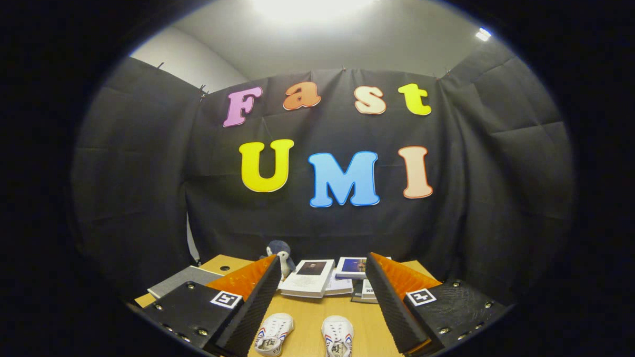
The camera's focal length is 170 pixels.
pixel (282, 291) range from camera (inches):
19
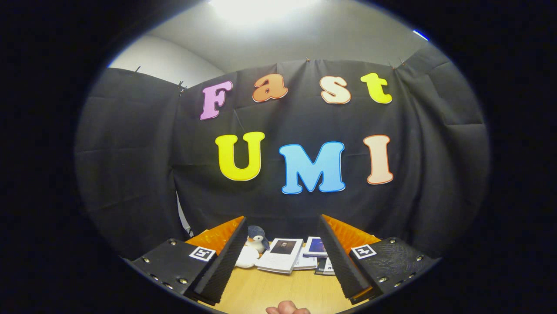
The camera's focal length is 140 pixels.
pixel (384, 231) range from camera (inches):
25
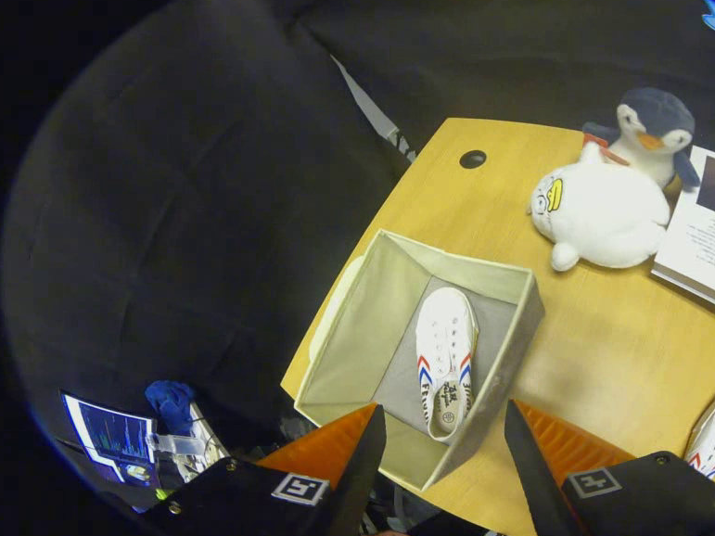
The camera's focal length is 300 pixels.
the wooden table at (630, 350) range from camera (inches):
10
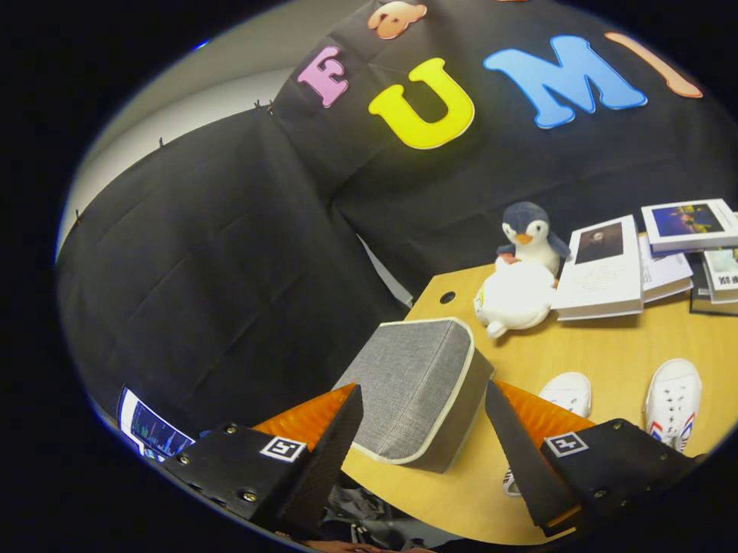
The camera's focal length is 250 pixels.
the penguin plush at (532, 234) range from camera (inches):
17
